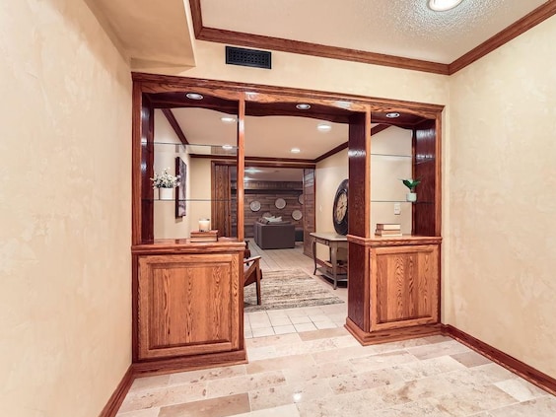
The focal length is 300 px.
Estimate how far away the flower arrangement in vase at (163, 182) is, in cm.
251.8
